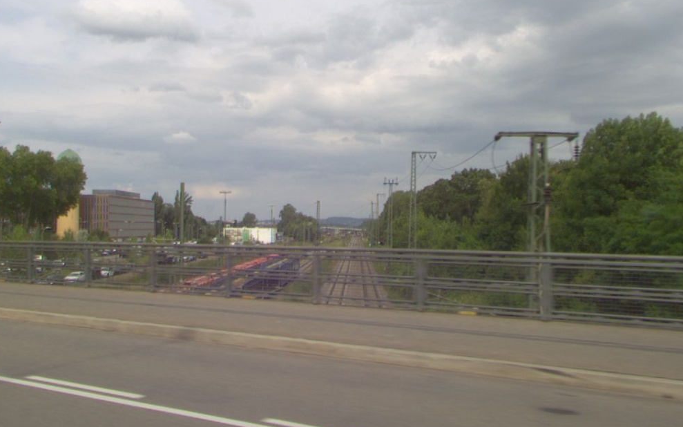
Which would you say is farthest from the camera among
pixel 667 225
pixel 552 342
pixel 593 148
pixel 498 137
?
pixel 593 148

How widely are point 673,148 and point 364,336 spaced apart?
53090 millimetres

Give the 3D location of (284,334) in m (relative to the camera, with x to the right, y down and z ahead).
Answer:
(-0.80, 1.62, 9.40)

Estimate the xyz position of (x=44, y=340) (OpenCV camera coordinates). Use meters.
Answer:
(-4.16, 1.72, 9.16)

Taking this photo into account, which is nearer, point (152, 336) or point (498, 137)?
point (152, 336)

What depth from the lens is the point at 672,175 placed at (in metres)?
47.0

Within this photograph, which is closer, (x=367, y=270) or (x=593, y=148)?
(x=367, y=270)

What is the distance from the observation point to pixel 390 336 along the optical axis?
945 cm

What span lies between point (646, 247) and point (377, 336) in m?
44.2

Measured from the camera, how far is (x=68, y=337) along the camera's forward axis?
31.4ft

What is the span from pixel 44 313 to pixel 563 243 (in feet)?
172

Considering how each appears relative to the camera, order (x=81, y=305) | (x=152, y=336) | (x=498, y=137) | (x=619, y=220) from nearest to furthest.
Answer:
(x=152, y=336) → (x=81, y=305) → (x=498, y=137) → (x=619, y=220)

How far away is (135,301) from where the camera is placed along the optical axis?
508 inches

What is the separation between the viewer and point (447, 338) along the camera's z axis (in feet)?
30.9

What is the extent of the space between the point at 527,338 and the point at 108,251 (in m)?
9.61

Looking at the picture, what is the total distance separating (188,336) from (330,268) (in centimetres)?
365

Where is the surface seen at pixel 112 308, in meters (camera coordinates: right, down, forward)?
(-4.12, 1.64, 11.87)

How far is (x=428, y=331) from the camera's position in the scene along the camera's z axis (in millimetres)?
9958

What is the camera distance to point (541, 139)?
2287 centimetres

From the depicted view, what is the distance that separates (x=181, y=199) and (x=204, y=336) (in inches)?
2588

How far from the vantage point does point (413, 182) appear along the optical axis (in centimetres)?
7317

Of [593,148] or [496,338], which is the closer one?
[496,338]

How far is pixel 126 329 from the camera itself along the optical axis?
1013 cm
